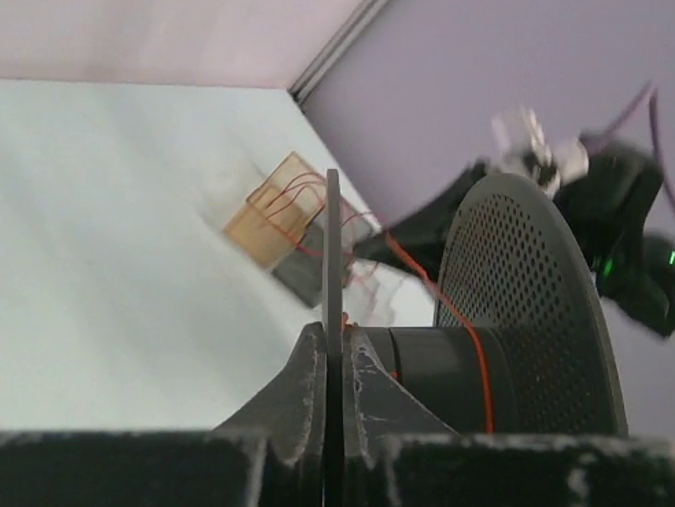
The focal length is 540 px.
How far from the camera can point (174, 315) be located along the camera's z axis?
563 millimetres

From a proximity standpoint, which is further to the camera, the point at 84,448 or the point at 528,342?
the point at 528,342

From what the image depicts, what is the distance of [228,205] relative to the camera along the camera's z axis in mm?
713

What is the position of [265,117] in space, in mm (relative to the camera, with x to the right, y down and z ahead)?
(-119, -225, 896)

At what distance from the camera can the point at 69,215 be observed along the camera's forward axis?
0.545m

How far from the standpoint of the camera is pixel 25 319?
1.506 feet

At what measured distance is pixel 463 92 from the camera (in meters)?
0.888

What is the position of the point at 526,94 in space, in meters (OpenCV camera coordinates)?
(0.295, -0.248, 0.838)

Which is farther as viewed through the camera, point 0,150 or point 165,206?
point 165,206

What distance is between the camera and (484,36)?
0.851m

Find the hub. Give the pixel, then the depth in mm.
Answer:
(436, 364), 190 mm

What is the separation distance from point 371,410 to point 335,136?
3.225 feet

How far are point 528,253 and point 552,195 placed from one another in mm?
264

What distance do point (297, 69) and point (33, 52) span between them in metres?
0.480

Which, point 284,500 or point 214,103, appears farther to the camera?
point 214,103

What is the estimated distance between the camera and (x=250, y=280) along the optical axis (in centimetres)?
66.3

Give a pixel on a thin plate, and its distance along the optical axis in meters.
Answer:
(335, 246), 0.142 meters

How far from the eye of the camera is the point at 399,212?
99.8cm

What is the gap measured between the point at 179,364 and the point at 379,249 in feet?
0.772
